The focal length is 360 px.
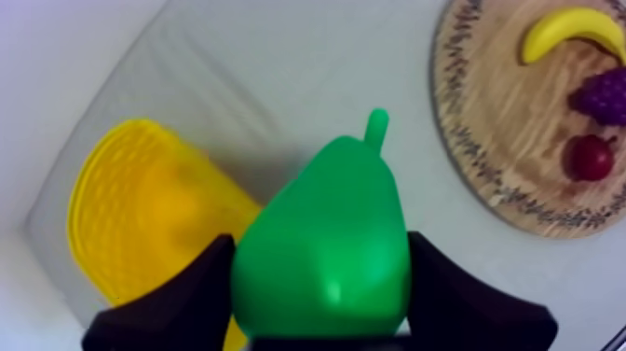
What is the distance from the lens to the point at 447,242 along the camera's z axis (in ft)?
1.205

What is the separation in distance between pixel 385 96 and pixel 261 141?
5.61 inches

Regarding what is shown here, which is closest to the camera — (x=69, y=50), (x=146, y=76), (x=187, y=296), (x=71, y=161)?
(x=187, y=296)

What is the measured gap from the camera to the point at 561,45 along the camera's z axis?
316 millimetres

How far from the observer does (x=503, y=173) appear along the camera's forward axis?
1.116 feet

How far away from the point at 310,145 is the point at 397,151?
92 mm

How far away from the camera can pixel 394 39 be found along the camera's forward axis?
35.6cm

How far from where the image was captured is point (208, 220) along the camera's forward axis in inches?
15.90

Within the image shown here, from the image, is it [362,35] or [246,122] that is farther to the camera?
[246,122]

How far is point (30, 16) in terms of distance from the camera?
257 millimetres

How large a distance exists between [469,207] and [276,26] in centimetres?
28.9

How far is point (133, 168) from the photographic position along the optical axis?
371 mm

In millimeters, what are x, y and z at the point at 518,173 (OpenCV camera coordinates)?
(219, -5, 339)

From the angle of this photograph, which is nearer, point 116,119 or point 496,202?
point 496,202

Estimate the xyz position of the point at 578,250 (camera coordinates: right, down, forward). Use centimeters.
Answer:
(31.7, 8.6, 33.6)

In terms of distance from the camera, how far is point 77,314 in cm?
47.4

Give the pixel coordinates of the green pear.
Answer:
[335,205]

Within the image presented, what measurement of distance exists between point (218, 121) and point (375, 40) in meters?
0.198
